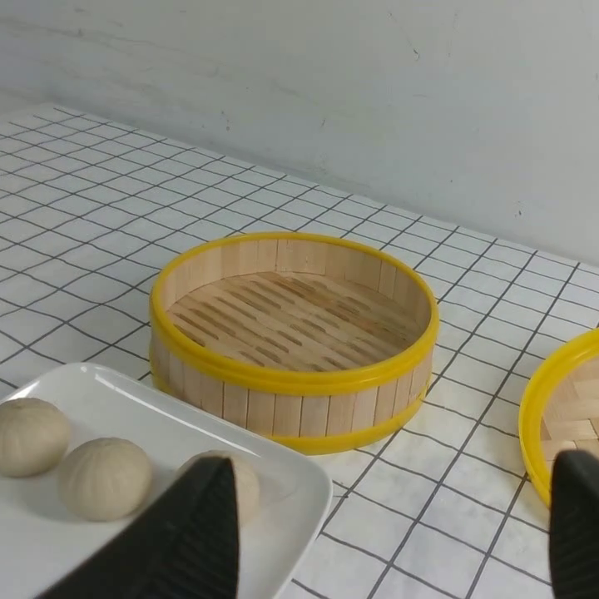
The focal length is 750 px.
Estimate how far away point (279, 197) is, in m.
0.890
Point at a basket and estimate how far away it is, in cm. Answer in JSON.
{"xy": [296, 317], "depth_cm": 62.4}
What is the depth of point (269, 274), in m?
0.680
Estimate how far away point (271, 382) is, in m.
0.491
